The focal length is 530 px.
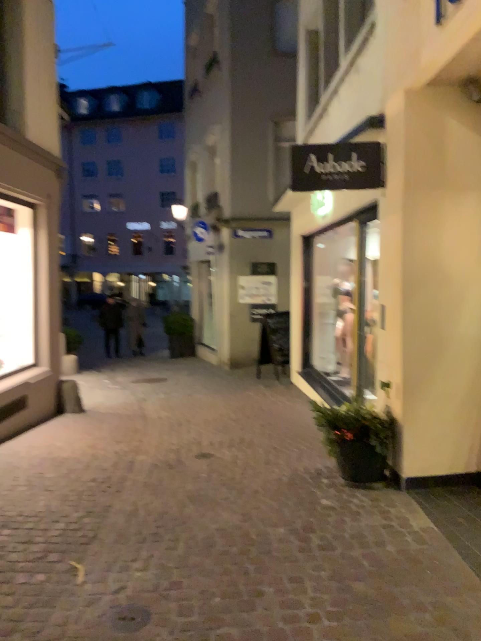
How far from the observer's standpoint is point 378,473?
4.02 m

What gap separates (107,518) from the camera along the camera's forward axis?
347 cm

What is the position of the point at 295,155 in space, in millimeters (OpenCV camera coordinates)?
(457, -1288, 4344)

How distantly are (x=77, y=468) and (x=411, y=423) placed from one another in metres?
2.73

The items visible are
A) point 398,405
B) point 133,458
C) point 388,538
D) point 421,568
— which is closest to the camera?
point 421,568

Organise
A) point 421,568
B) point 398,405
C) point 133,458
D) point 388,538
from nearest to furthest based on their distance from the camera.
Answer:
1. point 421,568
2. point 388,538
3. point 398,405
4. point 133,458

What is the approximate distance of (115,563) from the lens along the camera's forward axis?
2.86 m

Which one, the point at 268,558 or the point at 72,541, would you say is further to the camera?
the point at 72,541

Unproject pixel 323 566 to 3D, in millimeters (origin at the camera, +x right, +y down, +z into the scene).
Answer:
(433, 1306, 2762)

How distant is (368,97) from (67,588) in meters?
4.09

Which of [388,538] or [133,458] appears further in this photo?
[133,458]

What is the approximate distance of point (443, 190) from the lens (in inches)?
150

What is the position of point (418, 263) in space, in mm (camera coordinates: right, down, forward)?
(1287, -364, 3842)

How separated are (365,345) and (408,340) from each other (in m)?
0.92

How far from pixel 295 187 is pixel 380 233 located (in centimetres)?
84

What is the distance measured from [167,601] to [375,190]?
136 inches

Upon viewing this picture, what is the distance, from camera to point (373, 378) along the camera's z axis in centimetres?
456

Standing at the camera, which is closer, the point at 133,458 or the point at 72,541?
the point at 72,541

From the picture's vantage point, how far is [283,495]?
3818mm

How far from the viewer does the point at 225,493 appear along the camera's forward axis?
389 cm

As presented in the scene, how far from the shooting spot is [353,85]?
4.72 m

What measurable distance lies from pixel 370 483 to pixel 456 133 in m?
2.62

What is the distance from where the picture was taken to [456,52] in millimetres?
2951
